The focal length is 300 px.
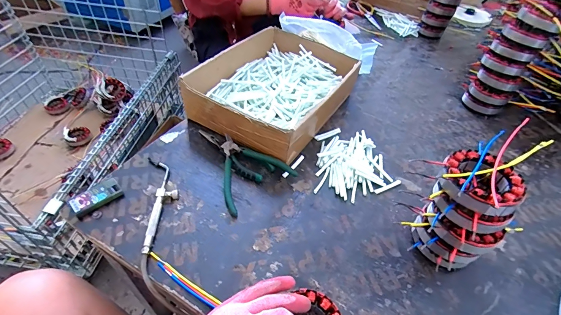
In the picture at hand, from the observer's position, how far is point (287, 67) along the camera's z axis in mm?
680

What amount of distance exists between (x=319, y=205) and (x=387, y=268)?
0.438ft

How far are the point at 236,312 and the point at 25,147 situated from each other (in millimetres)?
1181

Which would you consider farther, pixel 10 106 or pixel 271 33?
pixel 10 106

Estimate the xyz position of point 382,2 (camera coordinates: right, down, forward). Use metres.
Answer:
(0.372, -0.567, 1.087)

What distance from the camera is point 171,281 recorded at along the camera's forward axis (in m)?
0.377

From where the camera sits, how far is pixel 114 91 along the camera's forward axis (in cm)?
119.1

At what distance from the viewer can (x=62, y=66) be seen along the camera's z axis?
1315 mm

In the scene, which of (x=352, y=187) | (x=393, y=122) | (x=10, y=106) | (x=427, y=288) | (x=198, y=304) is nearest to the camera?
(x=198, y=304)

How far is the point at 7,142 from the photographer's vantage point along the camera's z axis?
106.8 cm

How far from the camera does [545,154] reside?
0.615m

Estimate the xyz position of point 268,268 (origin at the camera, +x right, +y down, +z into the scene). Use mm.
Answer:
(-16, 151, 403)

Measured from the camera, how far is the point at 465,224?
0.358 metres

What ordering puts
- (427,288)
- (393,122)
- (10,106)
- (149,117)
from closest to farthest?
(427,288)
(393,122)
(149,117)
(10,106)

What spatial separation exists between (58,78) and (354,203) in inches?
56.77

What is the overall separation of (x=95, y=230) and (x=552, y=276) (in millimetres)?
657

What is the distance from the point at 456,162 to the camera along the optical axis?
14.19 inches

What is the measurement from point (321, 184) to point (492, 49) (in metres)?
0.506

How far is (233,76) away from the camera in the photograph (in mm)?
639

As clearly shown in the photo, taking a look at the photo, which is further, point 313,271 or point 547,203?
point 547,203

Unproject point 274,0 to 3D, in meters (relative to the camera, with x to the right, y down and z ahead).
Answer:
(-0.016, -0.455, 0.866)

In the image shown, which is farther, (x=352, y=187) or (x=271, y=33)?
(x=271, y=33)

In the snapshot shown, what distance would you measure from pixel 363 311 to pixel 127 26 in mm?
1190
